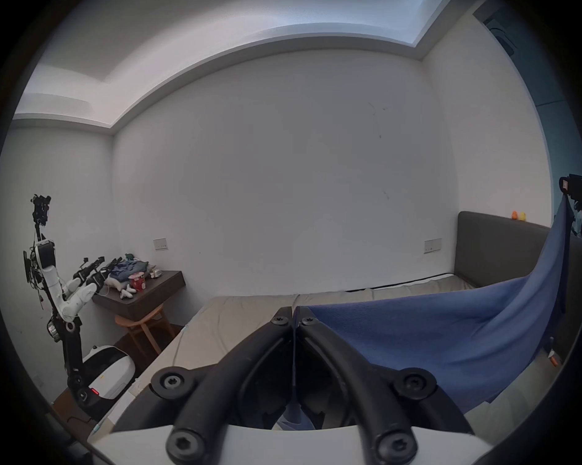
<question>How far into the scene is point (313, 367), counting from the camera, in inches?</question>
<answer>approx. 2.8 in</answer>
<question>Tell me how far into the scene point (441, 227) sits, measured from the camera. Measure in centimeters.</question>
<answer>approx. 99.0 cm</answer>
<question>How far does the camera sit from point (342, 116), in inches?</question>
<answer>approx. 37.2 in</answer>
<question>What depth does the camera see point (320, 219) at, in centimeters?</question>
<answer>approx. 108.5 cm</answer>
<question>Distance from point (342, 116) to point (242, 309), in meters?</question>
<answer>approx. 1.434 m</answer>
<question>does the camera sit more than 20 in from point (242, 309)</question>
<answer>yes</answer>
